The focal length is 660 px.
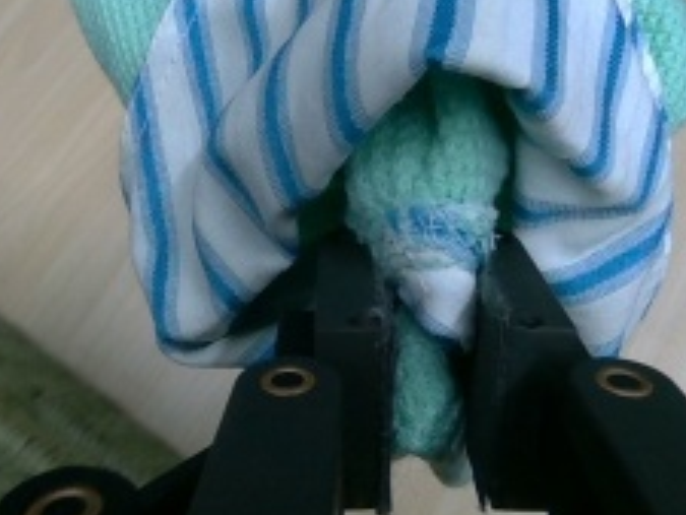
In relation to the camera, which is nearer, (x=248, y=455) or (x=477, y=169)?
(x=248, y=455)

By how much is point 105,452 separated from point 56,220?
153mm

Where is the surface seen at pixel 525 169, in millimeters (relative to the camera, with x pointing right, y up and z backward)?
(25, 12, -90)

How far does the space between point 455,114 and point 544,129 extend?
0.048ft

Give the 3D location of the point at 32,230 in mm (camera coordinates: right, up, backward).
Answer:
(-152, 14, -325)

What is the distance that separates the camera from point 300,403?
0.224ft

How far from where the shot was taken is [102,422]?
0.816ft

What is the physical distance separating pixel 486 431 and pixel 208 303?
0.139ft

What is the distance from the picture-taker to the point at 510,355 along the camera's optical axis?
7.6cm

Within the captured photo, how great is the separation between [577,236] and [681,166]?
0.26 metres

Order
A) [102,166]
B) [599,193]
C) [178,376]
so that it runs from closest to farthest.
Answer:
1. [599,193]
2. [178,376]
3. [102,166]

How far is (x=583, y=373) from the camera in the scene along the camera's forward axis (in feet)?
0.23

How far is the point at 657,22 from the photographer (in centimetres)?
9.1

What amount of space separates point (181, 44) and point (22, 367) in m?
0.20

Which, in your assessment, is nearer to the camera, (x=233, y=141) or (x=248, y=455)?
(x=248, y=455)

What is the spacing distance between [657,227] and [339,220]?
4.5 centimetres

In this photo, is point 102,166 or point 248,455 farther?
point 102,166

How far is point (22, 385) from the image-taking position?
0.23 meters

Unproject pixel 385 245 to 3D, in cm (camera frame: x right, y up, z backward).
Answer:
(0.6, 0.2, -9.1)

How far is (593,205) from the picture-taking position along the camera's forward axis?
3.47 inches

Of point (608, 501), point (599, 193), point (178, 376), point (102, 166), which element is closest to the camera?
point (608, 501)

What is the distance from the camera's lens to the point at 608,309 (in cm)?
9.6

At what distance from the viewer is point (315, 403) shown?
2.68 inches
